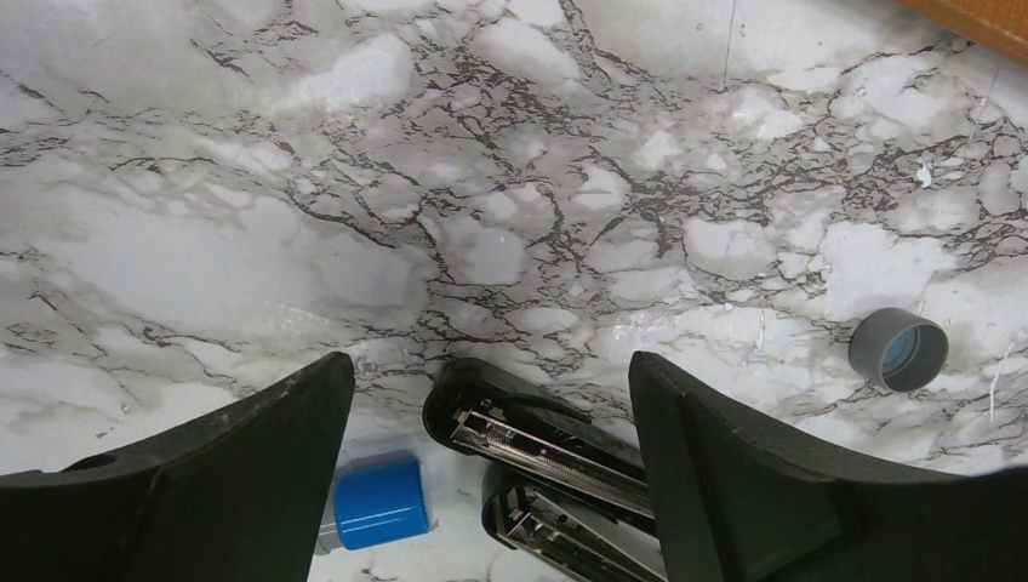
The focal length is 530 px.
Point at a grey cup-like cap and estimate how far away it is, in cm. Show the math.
Location: (897, 344)
Endpoints: (855, 333), (941, 367)
Apparent span = sqrt((941 - 855)^2 + (367 - 333)^2) = 92 px
Real span: about 3.7 cm
Distance from the camera = focal length * real span / apparent span = 530 * 3.7 / 92 = 21.3 cm
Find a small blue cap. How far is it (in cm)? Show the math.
Location: (380, 496)
Endpoints: (334, 514), (423, 495)
Apparent span = sqrt((423 - 334)^2 + (514 - 495)^2) = 91 px
Real span: about 3.2 cm
Distance from the camera = focal length * real span / apparent span = 530 * 3.2 / 91 = 18.6 cm
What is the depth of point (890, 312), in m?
0.217
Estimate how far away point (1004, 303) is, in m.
0.229
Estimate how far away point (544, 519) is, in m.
0.194
